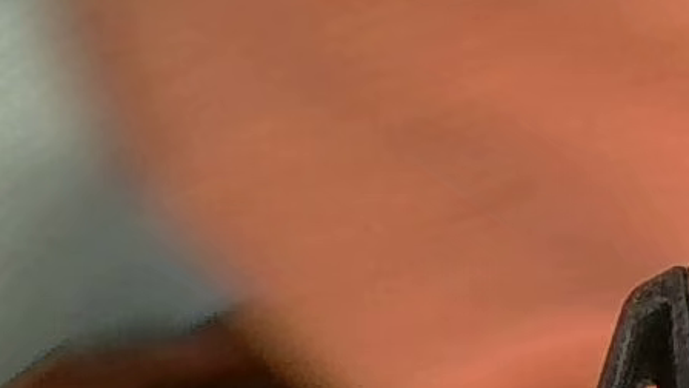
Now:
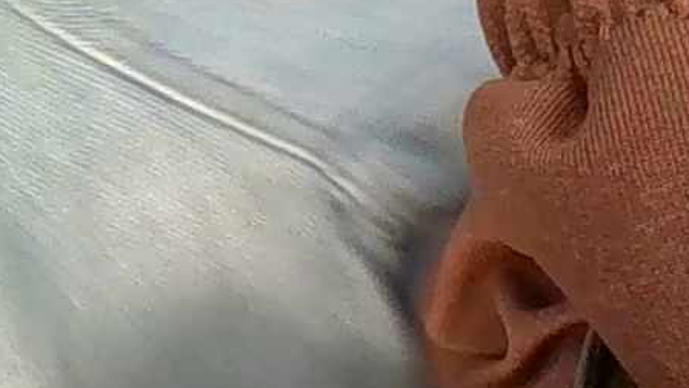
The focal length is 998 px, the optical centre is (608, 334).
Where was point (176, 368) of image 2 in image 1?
[51, 259]
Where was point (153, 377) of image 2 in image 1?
[21, 274]
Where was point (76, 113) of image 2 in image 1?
out of view
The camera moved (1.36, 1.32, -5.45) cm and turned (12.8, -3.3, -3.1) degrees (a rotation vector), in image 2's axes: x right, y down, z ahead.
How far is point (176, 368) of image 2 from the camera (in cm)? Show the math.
In image 1: (51, 259)
Lens distortion: small
Without the rotation = (51, 259) rotated by (-12.8, 3.3, 3.1) degrees = (120, 454)
Shift in y = 454 - 368 = 86 px
Pixels from centre = 454 - 334 = 120 px
Depth = (focal length * move down - pixels from centre * move ahead) / shift = (998 * 1.32 - 120 * (-5.45)) / 86 = (1317.36 - (-654)) / 86 = 1971.36 / 86 = 22.9 cm
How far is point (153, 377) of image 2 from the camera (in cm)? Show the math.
In image 1: (21, 274)
Lens distortion: small
Without the rotation = (21, 274) rotated by (-12.8, 3.3, 3.1) degrees = (90, 467)
Shift in y = 467 - 377 = 90 px
Pixels from centre = 467 - 334 = 133 px
Depth = (focal length * move down - pixels from centre * move ahead) / shift = (998 * 1.32 - 133 * (-5.45)) / 90 = (1317.36 - (-724.85)) / 90 = 2042.21 / 90 = 22.7 cm
